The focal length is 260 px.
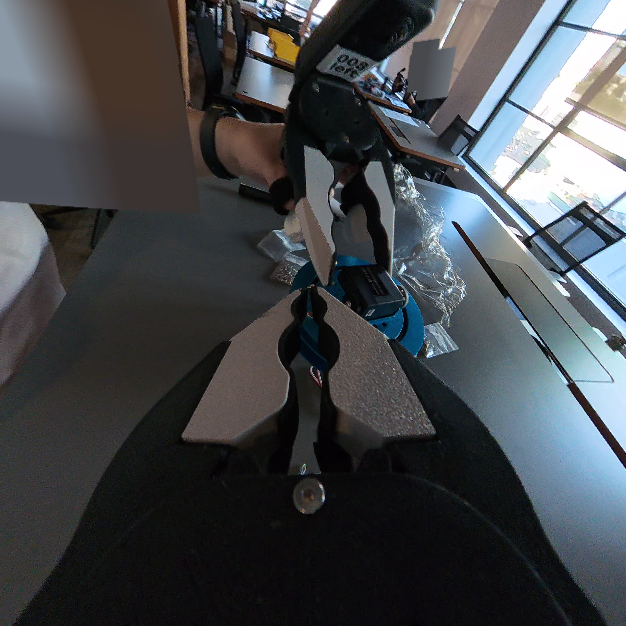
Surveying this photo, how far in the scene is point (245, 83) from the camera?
208.7 centimetres

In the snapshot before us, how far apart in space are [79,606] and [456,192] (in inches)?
34.70

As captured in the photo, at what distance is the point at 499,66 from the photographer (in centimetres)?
370.6

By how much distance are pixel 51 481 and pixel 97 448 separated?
25mm

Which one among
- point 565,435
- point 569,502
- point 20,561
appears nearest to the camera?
point 20,561

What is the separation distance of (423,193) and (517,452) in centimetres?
57.5

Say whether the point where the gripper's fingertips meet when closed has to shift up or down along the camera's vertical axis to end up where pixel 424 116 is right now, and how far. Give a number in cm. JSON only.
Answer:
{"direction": "up", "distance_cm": 281.2}

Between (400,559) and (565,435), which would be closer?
(400,559)

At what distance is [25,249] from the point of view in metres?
0.239

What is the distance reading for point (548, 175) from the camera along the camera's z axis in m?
3.296

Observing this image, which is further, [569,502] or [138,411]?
[569,502]

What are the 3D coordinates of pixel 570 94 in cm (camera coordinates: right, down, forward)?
(307.9, -261.1, 314.2)

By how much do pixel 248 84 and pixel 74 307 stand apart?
8.602 feet

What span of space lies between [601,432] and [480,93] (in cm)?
545.0

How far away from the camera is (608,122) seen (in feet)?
9.136

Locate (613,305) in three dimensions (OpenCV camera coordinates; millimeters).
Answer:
(2941, -69, 2571)

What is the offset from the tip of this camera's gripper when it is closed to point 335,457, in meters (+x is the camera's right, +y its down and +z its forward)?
(0.020, 0.131, 0.062)

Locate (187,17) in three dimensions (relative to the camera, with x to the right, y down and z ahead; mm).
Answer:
(-2097, -4956, 4404)

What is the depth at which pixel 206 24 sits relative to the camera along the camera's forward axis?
6.490ft

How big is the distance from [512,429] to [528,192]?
4527 millimetres

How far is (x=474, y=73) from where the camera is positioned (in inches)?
160.50

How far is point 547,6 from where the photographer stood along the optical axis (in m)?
3.216

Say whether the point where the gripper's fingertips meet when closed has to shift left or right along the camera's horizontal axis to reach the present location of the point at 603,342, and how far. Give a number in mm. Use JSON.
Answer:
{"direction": "right", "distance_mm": 503}

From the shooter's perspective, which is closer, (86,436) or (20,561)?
(20,561)

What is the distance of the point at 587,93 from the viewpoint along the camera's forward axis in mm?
2979

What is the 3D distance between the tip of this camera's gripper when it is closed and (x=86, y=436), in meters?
0.183

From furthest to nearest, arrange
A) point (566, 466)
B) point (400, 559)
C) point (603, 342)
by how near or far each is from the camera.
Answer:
point (603, 342) → point (566, 466) → point (400, 559)
